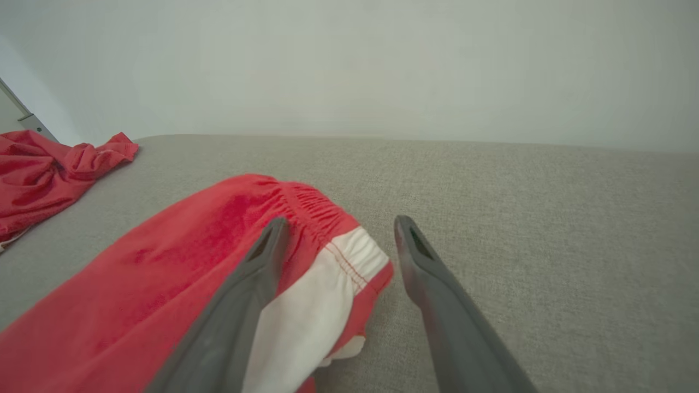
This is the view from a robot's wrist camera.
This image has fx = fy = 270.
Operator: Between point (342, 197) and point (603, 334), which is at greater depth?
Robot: point (342, 197)
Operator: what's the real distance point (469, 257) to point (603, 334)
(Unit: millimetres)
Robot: 74
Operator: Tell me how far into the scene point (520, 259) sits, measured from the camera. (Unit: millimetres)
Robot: 164
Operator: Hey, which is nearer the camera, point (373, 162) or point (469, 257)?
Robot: point (469, 257)
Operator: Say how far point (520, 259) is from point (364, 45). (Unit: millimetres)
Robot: 380
